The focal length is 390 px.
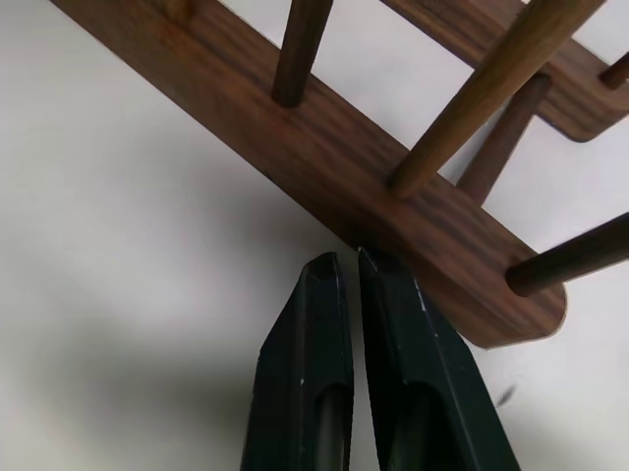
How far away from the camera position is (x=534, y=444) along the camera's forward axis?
10.2 centimetres

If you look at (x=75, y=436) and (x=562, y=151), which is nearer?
(x=75, y=436)

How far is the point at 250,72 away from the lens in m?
0.102

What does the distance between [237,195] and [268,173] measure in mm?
11

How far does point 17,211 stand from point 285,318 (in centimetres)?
7.4

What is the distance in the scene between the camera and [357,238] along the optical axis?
10.6cm

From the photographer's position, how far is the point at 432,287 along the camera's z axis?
99 millimetres

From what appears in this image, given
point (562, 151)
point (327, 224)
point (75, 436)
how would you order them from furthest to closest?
point (562, 151) > point (327, 224) > point (75, 436)

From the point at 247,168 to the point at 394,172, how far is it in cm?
4.4

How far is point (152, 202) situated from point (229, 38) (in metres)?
0.049

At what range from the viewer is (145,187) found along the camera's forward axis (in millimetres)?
104

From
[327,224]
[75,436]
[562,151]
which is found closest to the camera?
[75,436]

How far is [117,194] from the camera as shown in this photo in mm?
101

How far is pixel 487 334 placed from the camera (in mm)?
101

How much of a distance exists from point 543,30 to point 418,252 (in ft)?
0.170

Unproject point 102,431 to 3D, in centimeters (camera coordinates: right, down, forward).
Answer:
(-4.4, 4.2, 8.1)

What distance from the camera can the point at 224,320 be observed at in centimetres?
9.6

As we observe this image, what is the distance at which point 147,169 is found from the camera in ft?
0.348

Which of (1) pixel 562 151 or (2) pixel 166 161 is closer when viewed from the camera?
(2) pixel 166 161

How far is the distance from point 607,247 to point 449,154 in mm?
34

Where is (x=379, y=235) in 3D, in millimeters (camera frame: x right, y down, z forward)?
(18, 0, 99)

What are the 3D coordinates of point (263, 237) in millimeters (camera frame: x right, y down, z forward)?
(-12, 1, 107)

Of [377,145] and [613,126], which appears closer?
[377,145]
